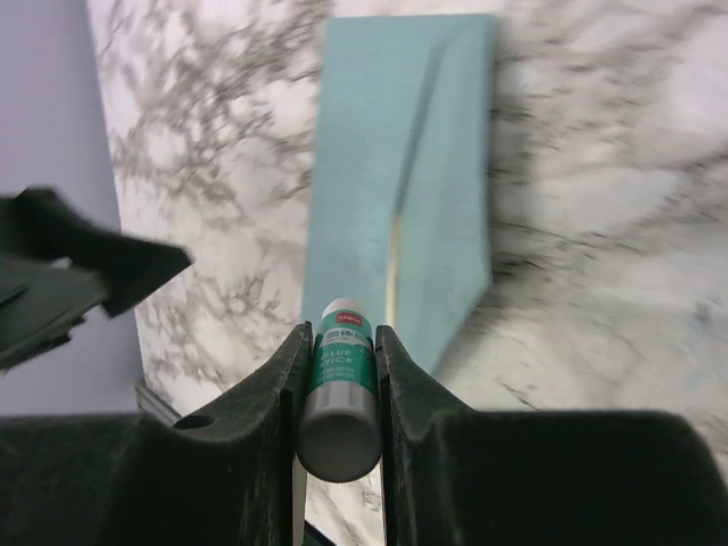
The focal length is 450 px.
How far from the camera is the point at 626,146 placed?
17.2 centimetres

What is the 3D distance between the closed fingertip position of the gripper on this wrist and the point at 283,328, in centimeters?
23.9

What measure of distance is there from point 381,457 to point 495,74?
21.2 centimetres

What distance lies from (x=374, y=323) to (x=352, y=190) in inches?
3.44

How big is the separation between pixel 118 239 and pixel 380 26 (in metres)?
0.208

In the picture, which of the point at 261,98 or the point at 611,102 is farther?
the point at 261,98

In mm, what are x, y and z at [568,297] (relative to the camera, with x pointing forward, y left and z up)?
(199, -90, -10)

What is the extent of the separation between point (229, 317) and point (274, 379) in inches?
14.91

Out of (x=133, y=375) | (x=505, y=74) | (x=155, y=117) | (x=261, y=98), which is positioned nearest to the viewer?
(x=505, y=74)

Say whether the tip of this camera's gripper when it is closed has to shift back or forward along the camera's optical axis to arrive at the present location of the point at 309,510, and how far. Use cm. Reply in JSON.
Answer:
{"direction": "back", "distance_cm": 8.8}

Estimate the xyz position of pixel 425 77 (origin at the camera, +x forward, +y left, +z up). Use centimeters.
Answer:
(23.3, -3.1, 10.4)

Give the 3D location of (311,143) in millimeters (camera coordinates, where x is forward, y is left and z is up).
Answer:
(310, 39, 92)

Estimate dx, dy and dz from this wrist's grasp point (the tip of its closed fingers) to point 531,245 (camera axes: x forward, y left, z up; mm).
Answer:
(58, -82, 34)

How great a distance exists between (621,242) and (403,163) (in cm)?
12.2

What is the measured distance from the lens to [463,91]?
8.60 inches

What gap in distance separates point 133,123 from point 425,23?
1.513 feet

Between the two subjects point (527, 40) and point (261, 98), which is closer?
point (527, 40)

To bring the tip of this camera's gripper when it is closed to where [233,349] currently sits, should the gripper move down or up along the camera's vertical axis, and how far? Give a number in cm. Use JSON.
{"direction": "down", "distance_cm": 5.6}

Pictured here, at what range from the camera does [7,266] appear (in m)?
0.205

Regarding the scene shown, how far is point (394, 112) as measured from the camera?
9.91 inches

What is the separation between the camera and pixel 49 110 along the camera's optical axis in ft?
2.035

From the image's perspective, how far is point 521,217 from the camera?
0.208 metres

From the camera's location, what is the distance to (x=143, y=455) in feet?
0.105

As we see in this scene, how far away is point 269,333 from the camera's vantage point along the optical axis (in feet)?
1.312

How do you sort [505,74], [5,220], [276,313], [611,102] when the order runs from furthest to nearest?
[276,313]
[5,220]
[505,74]
[611,102]

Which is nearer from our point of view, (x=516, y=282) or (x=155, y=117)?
(x=516, y=282)

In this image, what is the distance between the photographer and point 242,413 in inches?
3.05
